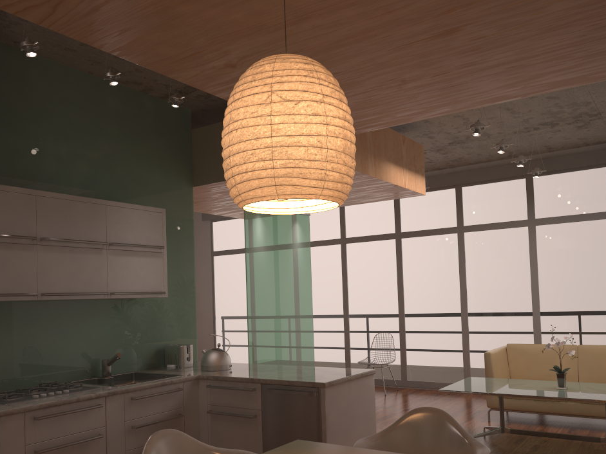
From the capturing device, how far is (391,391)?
855cm

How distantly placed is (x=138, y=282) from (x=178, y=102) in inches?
56.2

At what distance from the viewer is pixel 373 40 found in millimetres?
3018

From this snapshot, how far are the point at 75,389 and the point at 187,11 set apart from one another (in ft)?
8.61

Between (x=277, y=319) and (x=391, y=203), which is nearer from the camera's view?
(x=277, y=319)

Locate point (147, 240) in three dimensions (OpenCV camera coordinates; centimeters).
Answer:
(-126, 11, 462)

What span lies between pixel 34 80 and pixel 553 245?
6.63 meters

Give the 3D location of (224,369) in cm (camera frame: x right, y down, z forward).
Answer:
(-66, 120, 469)

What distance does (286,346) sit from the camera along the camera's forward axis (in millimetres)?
6742

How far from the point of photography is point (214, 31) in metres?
2.85

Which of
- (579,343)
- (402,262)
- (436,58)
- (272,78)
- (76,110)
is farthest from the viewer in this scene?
(402,262)

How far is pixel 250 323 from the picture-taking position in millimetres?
6235

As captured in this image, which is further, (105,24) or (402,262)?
(402,262)

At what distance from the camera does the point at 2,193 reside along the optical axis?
145 inches

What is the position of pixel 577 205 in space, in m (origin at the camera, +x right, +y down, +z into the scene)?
(3.71, -0.29, 7.75)

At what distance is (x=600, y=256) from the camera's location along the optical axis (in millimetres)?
7531

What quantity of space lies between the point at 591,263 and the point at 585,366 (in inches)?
68.9

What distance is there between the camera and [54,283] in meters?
3.89

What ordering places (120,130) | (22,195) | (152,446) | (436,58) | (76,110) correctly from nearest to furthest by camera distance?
(152,446)
(436,58)
(22,195)
(76,110)
(120,130)

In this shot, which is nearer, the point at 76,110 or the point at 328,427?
the point at 328,427

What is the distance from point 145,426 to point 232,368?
1.05m

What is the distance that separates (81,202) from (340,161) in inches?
120

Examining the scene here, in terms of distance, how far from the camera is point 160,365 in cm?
506
